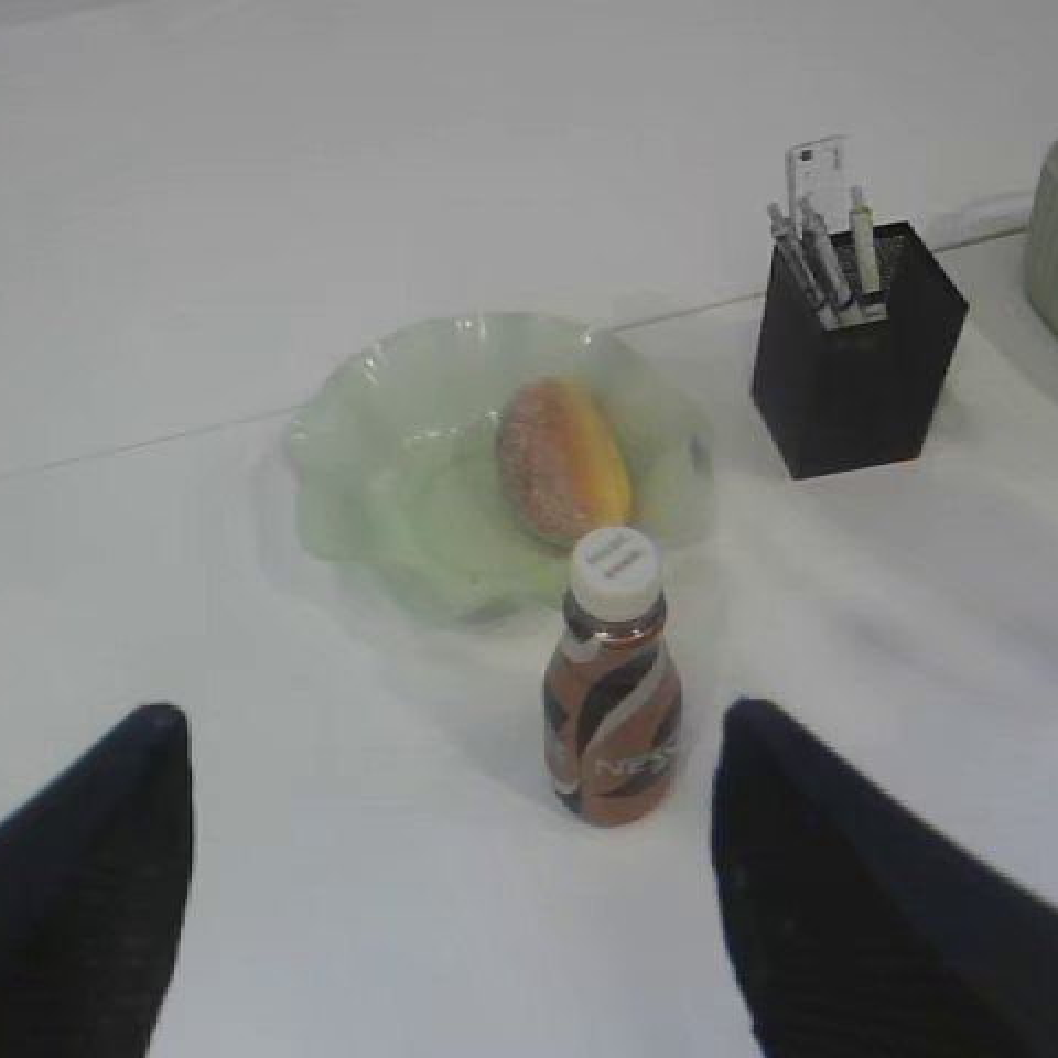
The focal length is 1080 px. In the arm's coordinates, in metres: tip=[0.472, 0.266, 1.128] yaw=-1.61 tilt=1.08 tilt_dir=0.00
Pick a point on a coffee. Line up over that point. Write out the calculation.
Coffee: pixel (613, 710)
Where the gripper would land: below the picture
Gap right in the picture: about 0.047 m
Gap up in the picture: about 0.153 m
Picture right, in the arm's axes = (cos(yaw), sin(yaw)) = (cos(-1.61), sin(-1.61)) = (-0.039, -0.999)
Picture up, in the arm's axes = (-sin(yaw), cos(yaw)) = (0.999, -0.039)
Move = gap right * picture right + gap up * picture up = 0.047 * (-0.039, -0.999) + 0.153 * (0.999, -0.039) = (0.151, -0.053) m
Goal = tip + move = (0.472, 0.266) + (0.151, -0.053) = (0.623, 0.213) m
Distance to move = sqrt(0.151^2 + (-0.053)^2) = 0.160 m
Already lined up (within 0.02 m)? 0.160 >= 0.02, so no
